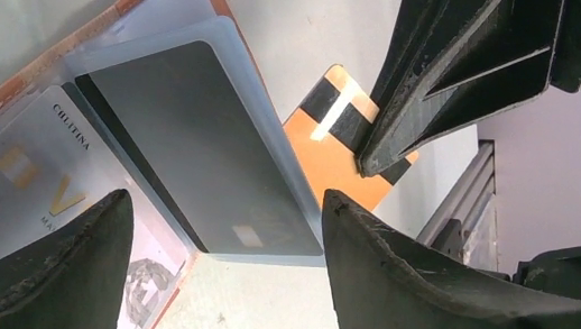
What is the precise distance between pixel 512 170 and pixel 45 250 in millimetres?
715

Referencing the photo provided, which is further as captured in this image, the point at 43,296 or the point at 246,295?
the point at 246,295

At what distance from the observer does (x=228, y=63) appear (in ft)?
0.385

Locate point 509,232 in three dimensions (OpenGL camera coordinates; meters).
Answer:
(0.315, -0.098, -0.748)

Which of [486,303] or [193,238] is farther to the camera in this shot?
[193,238]

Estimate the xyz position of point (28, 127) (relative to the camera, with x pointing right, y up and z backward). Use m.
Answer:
(-0.079, 0.011, -0.136)

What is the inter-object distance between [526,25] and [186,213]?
0.145 metres

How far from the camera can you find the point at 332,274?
138mm

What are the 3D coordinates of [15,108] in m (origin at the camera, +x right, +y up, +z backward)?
(-0.082, 0.017, -0.134)

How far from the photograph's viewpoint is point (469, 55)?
0.608ft

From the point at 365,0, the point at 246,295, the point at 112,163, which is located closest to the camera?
the point at 112,163

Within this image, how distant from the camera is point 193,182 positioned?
0.545 ft

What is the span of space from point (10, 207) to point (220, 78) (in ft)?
0.237

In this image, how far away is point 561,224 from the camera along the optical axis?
0.707 m

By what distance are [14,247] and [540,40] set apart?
0.192 meters

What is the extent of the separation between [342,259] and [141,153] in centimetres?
8.1

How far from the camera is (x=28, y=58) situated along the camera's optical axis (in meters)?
0.138

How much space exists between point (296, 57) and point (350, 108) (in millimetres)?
104

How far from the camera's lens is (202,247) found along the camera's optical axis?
0.675 ft

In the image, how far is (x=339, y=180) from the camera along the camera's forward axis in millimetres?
194

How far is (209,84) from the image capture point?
4.90 inches

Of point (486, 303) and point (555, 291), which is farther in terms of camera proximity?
point (555, 291)

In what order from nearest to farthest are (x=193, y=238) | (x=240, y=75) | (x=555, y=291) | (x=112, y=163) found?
(x=240, y=75) → (x=112, y=163) → (x=193, y=238) → (x=555, y=291)
